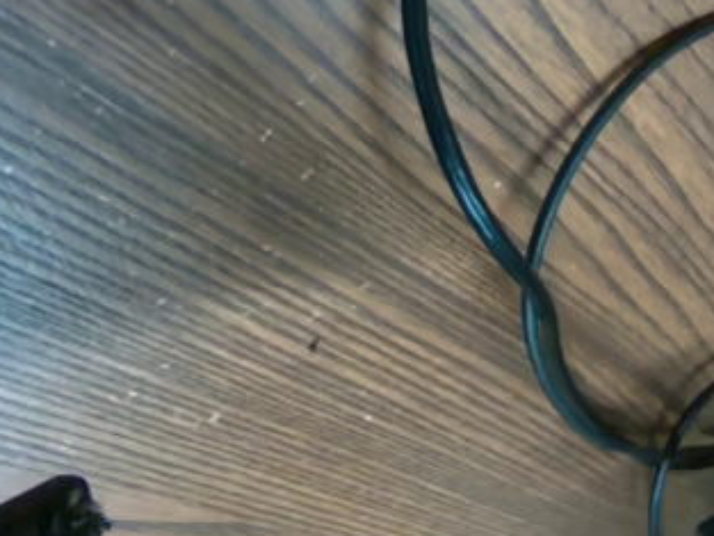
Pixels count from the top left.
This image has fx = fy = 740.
Estimate the real-world distance between the surface at (74, 60) and the surface at (569, 530). Tell me briefly.
The distance is about 23.8 cm.
How far is the surface at (706, 277) from where the picture was taken? Tell me briefly.
Somewhere near 22.7 cm.
What's the length of the vector from the surface at (404, 498) to the surface at (706, 277)? Tell me briefly.
12.1 cm
Please report the distance between the lens and the surface at (195, 80). Tell me briefly.
14.8 cm, roughly.
the surface at (375, 49) further from lens than the surface at (569, 530)
No.
The surface at (404, 498): more than 10 cm from the lens or not?
Yes.
The surface at (74, 60) is how far from the camera? Tell me briefly.
Roughly 14.1 cm.
